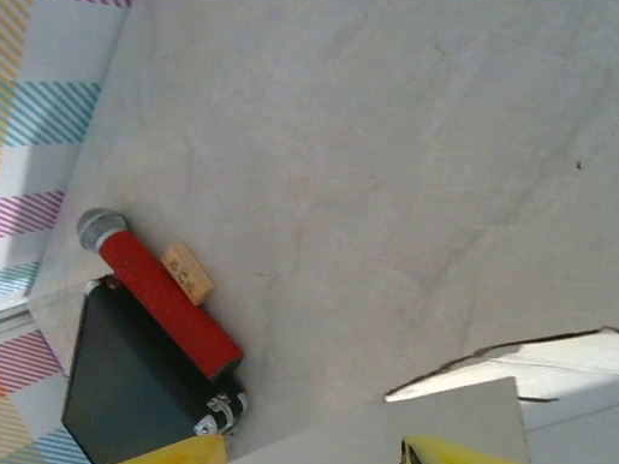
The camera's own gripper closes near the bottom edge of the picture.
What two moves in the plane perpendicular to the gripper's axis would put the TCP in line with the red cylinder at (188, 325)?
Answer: left 4.5 in / down 6.4 in
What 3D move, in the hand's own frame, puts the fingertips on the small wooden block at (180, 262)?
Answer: left 4.8 in / down 4.4 in / forward 13.7 in
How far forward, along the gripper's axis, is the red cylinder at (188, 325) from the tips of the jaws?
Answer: 12.5 in
